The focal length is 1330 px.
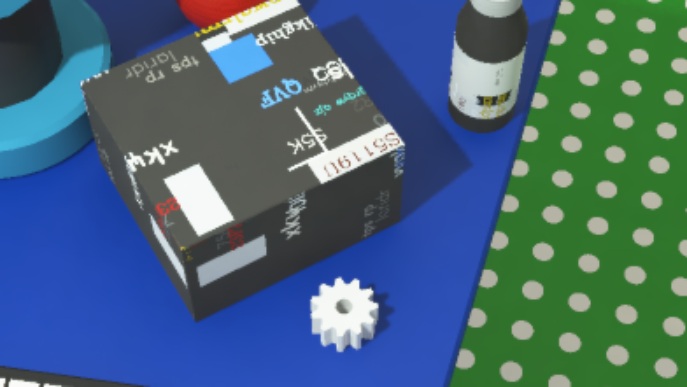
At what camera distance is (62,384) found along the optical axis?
2.380 ft

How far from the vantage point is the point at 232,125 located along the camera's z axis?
2.434 ft

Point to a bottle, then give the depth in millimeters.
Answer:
(489, 49), 773 millimeters

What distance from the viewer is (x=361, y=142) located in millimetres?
735

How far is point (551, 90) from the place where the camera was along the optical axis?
1.668m

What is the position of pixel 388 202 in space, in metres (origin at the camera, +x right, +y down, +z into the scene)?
(0.026, 0.005, 0.774)

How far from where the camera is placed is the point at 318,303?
2.453 feet

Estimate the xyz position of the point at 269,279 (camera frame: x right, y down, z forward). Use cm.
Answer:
(-4.3, 5.0, 76.9)

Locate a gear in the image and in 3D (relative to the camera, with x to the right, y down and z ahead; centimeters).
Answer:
[344,314], at (0.1, 7.0, 76.5)

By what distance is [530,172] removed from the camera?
1.598 m

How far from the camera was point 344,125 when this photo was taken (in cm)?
74.2

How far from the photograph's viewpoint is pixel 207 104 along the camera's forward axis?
750mm
